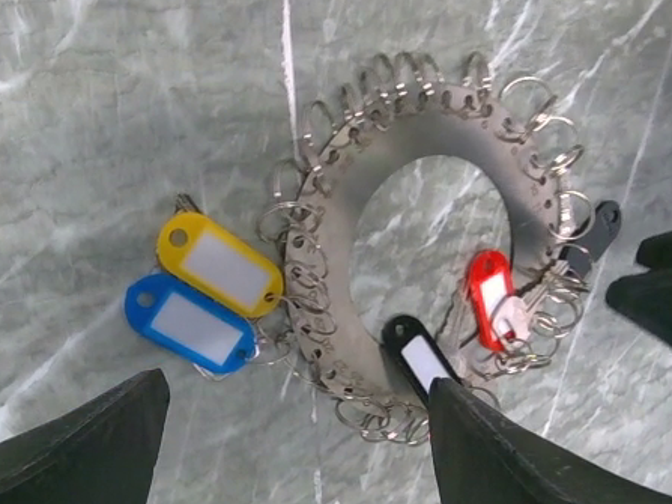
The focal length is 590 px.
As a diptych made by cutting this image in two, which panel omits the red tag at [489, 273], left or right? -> left
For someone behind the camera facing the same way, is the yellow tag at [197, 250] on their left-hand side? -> yes
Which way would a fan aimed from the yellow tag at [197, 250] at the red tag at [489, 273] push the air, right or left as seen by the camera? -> right
